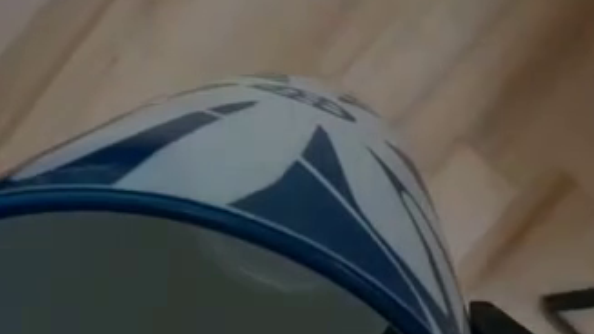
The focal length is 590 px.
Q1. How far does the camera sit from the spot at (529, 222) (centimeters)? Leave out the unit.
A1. 30.8

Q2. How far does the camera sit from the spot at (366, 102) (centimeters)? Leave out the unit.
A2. 31.7

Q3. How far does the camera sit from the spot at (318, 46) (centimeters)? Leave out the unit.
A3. 31.9

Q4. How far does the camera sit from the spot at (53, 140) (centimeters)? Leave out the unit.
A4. 33.3

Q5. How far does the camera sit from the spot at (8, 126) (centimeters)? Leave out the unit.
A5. 33.5

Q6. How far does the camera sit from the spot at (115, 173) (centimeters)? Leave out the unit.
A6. 7.8

